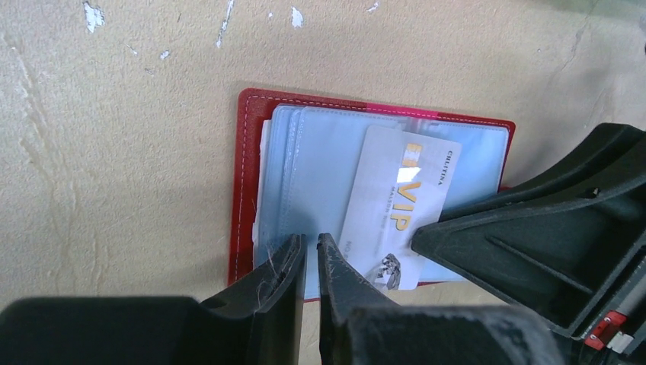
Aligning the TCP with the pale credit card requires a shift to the right.
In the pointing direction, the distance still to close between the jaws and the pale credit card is 3.9 cm.
